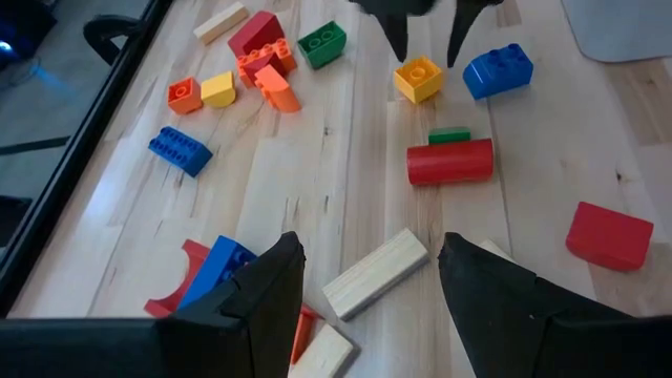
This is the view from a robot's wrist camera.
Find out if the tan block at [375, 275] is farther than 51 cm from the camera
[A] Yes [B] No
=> B
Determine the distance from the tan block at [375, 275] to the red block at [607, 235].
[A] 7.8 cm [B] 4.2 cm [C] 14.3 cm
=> C
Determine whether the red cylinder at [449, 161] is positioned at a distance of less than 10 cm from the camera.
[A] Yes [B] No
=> B
